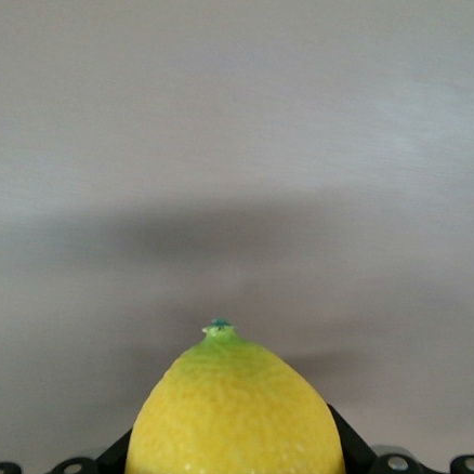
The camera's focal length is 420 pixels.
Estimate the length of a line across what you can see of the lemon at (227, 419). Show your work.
True size ≈ 5.3 cm
Edge pixels: (136, 419), (332, 419)
Apparent size = 332 - 136 = 196 px
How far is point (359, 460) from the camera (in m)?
0.111
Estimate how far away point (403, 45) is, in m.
0.190
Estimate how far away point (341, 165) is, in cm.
20.2
